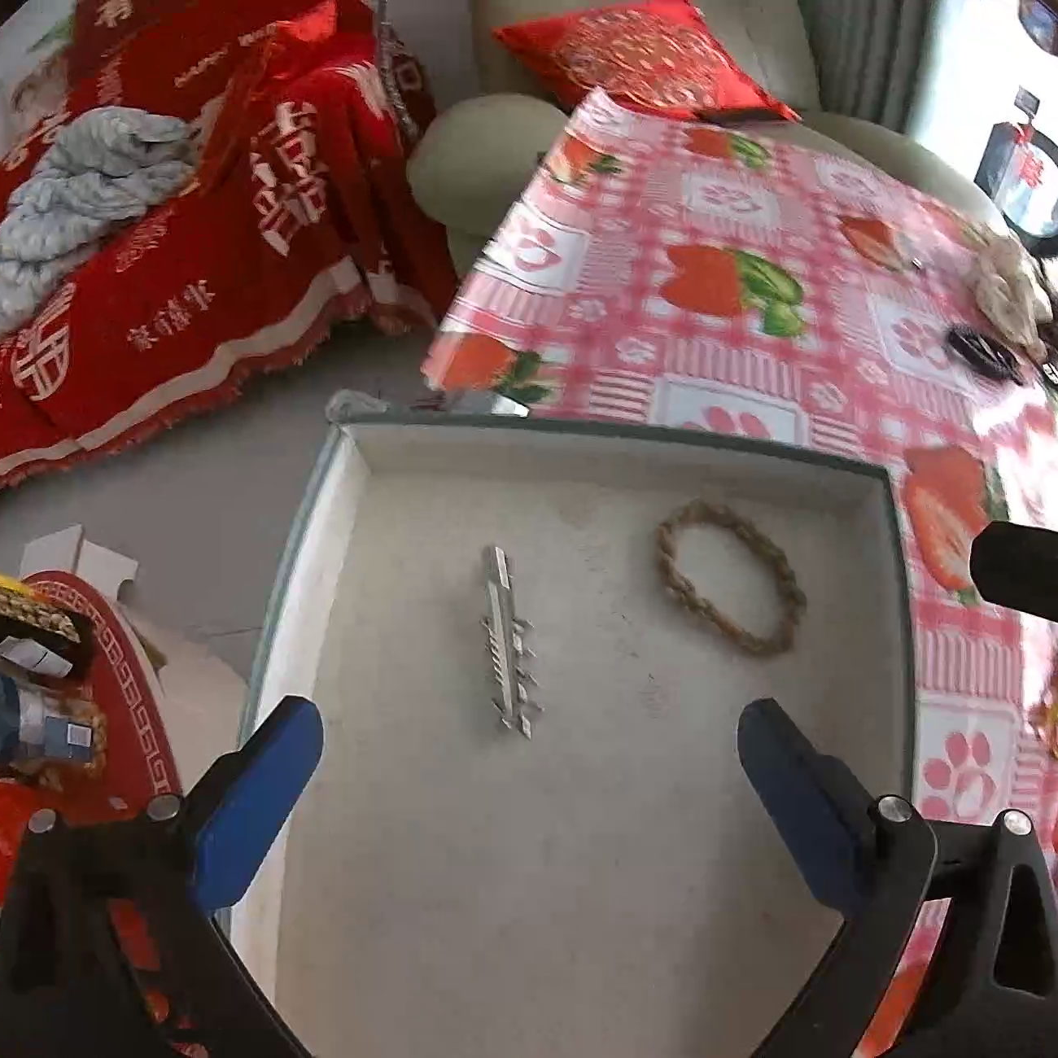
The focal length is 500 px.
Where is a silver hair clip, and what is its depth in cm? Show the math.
Position in the image: (510, 644)
Opposite edges: (494, 545), (521, 735)
Span in pixels = √((521 − 494)² + (735 − 545)²) = 192 px
Real span ≈ 6.6 cm
Distance from the camera = focal length × real span ÷ span in pixels = 500 × 6.6 ÷ 192 = 17.2 cm
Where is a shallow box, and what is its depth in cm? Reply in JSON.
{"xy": [606, 436], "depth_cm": 16.8}
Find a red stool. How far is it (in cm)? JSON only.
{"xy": [131, 689], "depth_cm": 39.0}
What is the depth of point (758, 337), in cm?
22.0
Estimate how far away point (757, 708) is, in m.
0.096
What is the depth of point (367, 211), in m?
0.614
